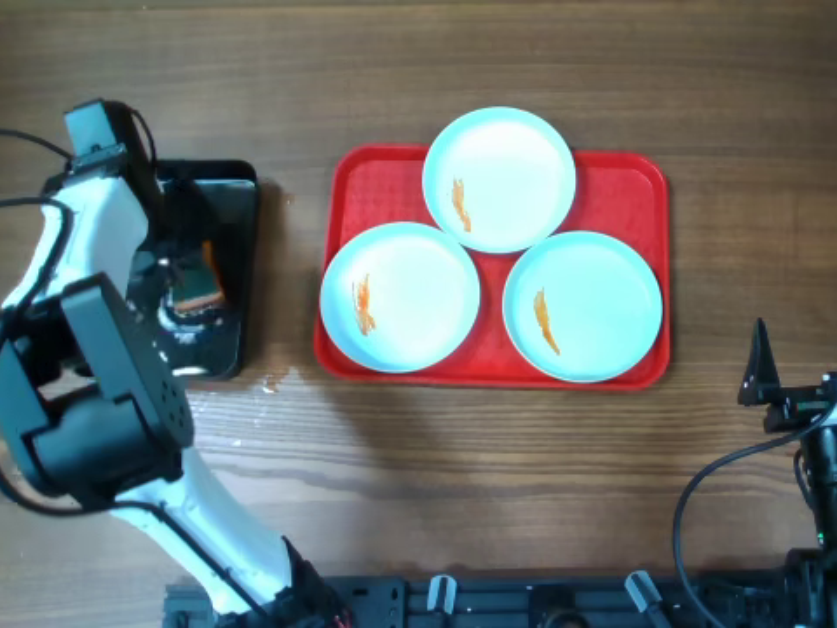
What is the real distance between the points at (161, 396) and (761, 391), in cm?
47.1
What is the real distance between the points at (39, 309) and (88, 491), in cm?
12.0
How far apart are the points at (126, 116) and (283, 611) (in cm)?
47.7
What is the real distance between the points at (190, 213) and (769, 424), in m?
0.623
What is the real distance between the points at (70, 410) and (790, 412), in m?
0.543
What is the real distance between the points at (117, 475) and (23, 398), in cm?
8.6
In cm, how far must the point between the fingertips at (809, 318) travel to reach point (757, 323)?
5.3
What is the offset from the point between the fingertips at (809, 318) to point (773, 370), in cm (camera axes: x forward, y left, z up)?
-4.9, 5.0, -4.5
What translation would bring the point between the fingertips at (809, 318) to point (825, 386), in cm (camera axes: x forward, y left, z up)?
-5.9, 0.8, -5.8
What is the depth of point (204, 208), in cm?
84.6
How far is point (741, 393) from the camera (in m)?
0.738
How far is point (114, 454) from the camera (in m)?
0.500
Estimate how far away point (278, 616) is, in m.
0.678
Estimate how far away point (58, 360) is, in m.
0.523
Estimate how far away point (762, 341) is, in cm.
71.9
